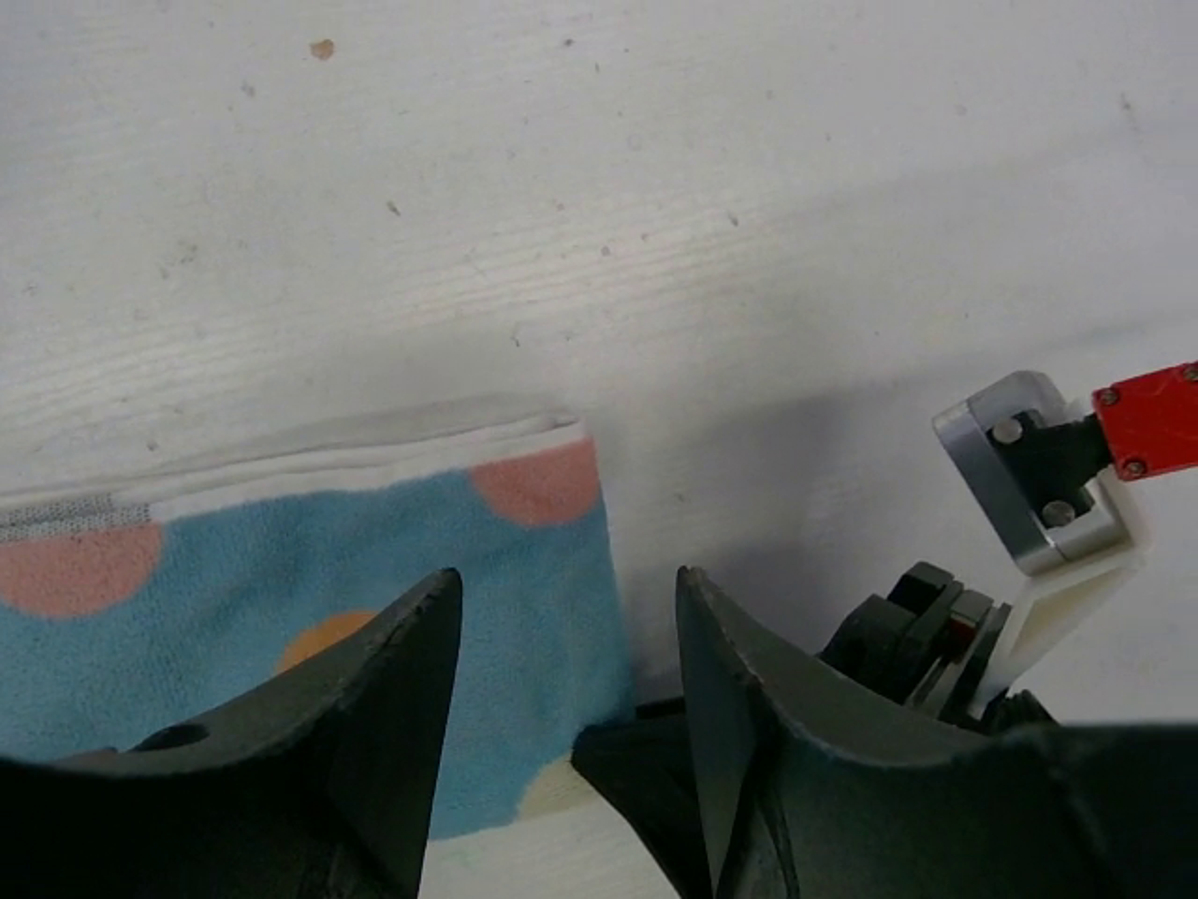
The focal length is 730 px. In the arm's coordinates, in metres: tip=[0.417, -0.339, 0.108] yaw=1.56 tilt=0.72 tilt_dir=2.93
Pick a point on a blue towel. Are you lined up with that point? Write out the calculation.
Blue towel: at (163, 590)
Going straight down, the gripper lands at: (540, 508)
Offset right in the image ~ -0.106 m
Offset up in the image ~ -0.021 m
Image right, in the arm's axes = (cos(yaw), sin(yaw)) = (cos(1.56), sin(1.56)) = (0.011, 1.000)
Image up, in the arm's axes = (-sin(yaw), cos(yaw)) = (-1.000, 0.011)
Move = offset right * image right + offset up * image up = -0.106 * (0.011, 1.000) + (-0.021) * (-1.000, 0.011) = (0.020, -0.106) m
Goal = tip + move = (0.417, -0.339) + (0.020, -0.106) = (0.437, -0.445) m
Distance to move = sqrt(0.020**2 + (-0.106)**2) = 0.108 m
Lined up (within 0.02 m)? 0.108 >= 0.02, so no
